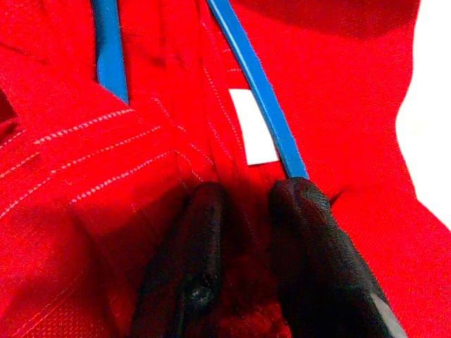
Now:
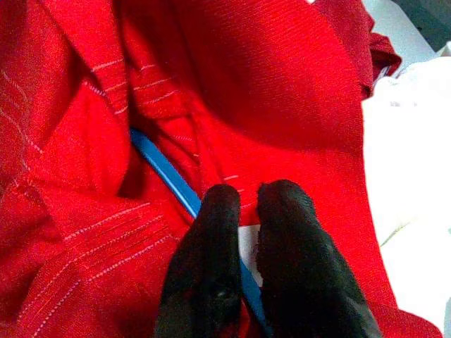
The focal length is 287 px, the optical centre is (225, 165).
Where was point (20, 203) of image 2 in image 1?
out of view
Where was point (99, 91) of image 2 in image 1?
out of view
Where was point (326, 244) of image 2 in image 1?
on the gripper
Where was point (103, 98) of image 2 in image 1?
out of view
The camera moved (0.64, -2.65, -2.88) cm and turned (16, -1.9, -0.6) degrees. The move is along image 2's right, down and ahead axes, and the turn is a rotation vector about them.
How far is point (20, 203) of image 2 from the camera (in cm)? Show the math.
Same point in image 1: out of view, so can't triangulate
Estimated depth ≈ 9.6 cm
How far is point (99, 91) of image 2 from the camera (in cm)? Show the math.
Same point in image 1: out of view, so can't triangulate
Estimated depth ≈ 10.2 cm
